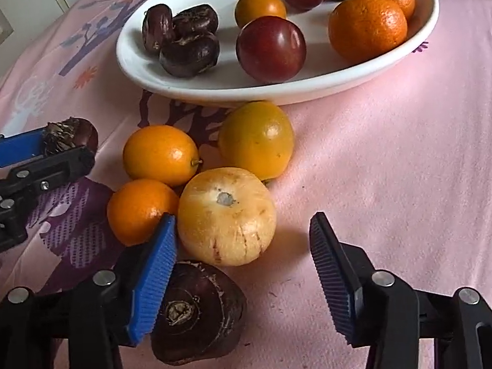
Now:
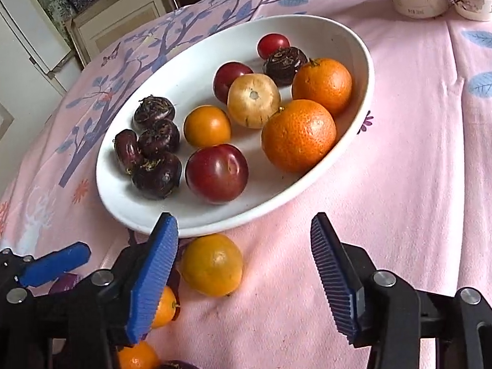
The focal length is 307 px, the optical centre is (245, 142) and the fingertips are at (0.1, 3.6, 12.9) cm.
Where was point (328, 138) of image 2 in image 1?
[402, 31]
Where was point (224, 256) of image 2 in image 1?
[275, 129]
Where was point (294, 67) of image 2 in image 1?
out of view
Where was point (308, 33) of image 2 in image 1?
out of view
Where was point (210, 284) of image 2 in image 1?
[254, 158]
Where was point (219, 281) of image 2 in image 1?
[264, 158]
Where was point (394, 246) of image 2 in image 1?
[458, 154]
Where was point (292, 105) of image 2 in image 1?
out of view
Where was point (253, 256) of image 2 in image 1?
[304, 142]
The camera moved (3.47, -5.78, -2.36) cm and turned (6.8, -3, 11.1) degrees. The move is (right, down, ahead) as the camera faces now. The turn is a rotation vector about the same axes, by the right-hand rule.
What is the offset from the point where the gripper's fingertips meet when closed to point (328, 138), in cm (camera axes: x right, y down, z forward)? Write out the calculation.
Match in image 1: (402, 31)
Lens distortion: too large to triangulate
Depth ≈ 17.1 cm
Right of the camera = (x − centre x) × depth ÷ focal length = (328 − 245) × 17.1 ÷ 307 = 4.6 cm
Down from the camera = (y − centre y) × depth ÷ focal length = (138 − 142) × 17.1 ÷ 307 = -0.2 cm
From the fingertips = (right, down, depth) − fingertips = (4.6, -0.2, 17.1) − (0.1, 3.6, 12.9) = (4.5, -3.8, 4.2) cm
Is that point where the fingertips would close? no
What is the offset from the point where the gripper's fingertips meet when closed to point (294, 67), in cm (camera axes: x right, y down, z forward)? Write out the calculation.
Match in image 1: out of view, so can't triangulate
Depth ≈ 25.6 cm
Right of the camera ≈ 4.2 cm
Down from the camera ≈ -6.4 cm
From the fingertips = (right, down, depth) − fingertips = (4.2, -6.4, 25.6) − (0.1, 3.6, 12.9) = (4.1, -10.0, 12.7) cm
Is that point where the fingertips would close? no
